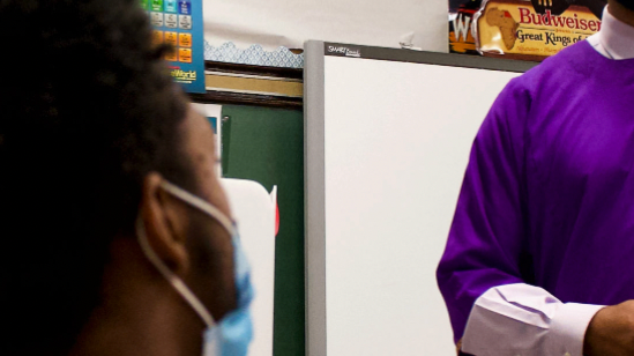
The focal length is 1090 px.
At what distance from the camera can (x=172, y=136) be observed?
71cm

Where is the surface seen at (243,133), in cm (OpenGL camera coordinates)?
(-20, 12, -295)

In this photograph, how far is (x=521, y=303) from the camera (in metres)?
1.34

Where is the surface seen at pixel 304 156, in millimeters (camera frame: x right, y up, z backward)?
(-33, 57, -2959)

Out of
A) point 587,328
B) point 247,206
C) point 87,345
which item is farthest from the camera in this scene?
point 247,206

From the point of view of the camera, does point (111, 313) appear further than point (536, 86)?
No

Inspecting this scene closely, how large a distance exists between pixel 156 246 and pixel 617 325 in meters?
0.75

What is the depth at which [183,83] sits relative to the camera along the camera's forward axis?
2901 mm

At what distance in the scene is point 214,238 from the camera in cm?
74

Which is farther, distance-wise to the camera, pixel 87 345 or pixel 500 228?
pixel 500 228

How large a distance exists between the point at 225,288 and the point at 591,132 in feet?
2.87

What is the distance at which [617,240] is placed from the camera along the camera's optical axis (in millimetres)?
1401

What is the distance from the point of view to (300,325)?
2.88 m

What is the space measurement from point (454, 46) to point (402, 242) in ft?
2.08

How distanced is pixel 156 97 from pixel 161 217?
76 millimetres

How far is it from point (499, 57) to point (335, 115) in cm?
58

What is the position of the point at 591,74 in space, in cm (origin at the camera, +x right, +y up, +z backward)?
(40, 15, -159)

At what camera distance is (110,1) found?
71cm

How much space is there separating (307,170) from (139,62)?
2.21 metres

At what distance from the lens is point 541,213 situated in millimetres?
1493

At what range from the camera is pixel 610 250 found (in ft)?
4.60

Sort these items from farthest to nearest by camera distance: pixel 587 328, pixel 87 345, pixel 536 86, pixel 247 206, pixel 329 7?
pixel 329 7
pixel 247 206
pixel 536 86
pixel 587 328
pixel 87 345

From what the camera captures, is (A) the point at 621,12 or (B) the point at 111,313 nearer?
(B) the point at 111,313
